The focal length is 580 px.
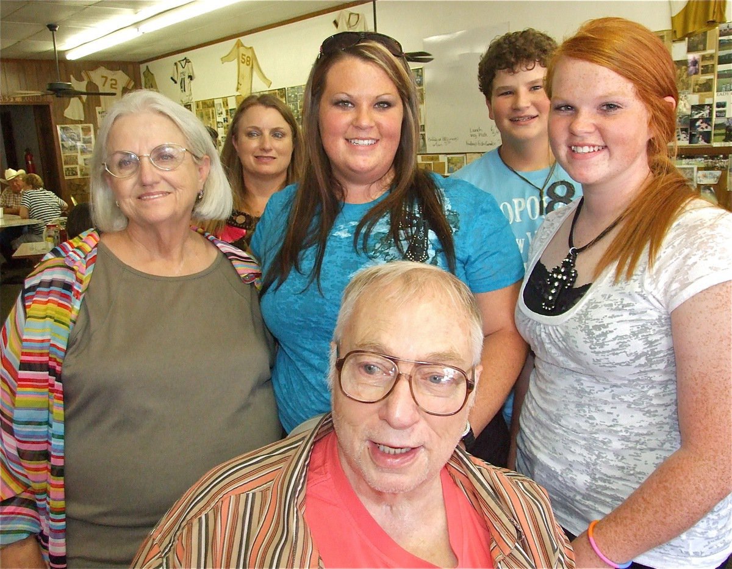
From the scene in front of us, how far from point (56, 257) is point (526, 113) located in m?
1.67

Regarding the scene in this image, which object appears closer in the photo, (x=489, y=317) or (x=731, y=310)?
(x=731, y=310)

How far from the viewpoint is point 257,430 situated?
1688 mm

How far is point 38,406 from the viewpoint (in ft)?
4.80

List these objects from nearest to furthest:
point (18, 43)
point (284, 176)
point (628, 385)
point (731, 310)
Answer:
point (731, 310) → point (628, 385) → point (284, 176) → point (18, 43)

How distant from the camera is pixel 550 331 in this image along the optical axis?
1365 mm

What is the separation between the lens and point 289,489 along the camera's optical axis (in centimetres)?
112

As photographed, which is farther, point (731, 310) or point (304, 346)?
point (304, 346)

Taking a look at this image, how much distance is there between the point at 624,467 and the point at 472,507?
365 millimetres

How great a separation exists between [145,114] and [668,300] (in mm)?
1453

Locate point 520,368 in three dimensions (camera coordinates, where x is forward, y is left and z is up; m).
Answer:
(1.59, -0.43, -0.23)

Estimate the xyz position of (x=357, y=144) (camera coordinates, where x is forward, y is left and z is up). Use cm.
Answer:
(161, 2, 39)

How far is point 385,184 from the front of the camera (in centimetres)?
170

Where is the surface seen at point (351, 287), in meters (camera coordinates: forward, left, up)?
(1.26, 0.03, -0.01)

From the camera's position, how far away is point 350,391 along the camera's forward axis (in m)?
1.14

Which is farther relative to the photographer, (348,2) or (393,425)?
(348,2)

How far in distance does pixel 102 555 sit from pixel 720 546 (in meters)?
1.54

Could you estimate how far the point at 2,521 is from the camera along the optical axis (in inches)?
57.9

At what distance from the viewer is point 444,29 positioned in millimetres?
6070

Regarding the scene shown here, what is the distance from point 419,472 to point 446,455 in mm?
69

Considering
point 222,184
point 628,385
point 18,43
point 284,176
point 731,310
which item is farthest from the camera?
point 18,43

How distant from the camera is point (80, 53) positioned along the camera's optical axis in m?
9.87

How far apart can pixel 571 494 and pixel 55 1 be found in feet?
25.4
